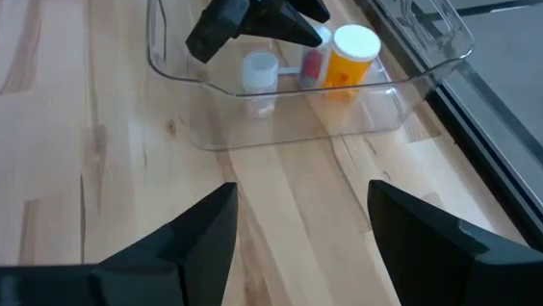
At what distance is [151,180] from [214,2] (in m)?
0.162

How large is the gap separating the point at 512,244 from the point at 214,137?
0.249m

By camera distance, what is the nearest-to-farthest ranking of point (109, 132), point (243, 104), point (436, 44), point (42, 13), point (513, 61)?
1. point (243, 104)
2. point (436, 44)
3. point (109, 132)
4. point (42, 13)
5. point (513, 61)

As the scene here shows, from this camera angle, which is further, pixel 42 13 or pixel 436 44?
pixel 42 13

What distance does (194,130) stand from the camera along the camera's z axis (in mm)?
280

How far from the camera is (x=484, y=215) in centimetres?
27.9

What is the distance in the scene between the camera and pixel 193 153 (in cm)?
29.9

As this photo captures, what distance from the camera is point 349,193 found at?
0.936 feet

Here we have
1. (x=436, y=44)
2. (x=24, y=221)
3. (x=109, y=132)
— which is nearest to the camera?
(x=24, y=221)

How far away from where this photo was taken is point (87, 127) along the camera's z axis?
30.8 cm

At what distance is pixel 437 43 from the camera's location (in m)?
0.282

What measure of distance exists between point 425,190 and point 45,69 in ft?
1.354

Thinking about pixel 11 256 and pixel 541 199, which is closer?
pixel 11 256

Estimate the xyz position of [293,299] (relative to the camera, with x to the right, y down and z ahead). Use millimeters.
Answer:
(17, 110, 239)

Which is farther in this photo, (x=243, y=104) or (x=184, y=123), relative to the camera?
(x=184, y=123)

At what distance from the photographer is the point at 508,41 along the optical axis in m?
1.716

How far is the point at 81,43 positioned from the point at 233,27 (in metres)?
0.260

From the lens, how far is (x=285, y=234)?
26.4 cm

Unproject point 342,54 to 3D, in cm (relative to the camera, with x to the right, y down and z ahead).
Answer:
(6.5, -9.1, 28.4)

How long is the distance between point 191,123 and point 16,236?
162 mm

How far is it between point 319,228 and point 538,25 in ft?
7.719

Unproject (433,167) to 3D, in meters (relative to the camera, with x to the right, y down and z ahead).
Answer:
(0.159, 0.015, 0.303)

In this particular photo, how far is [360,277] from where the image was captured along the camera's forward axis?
24.8 centimetres
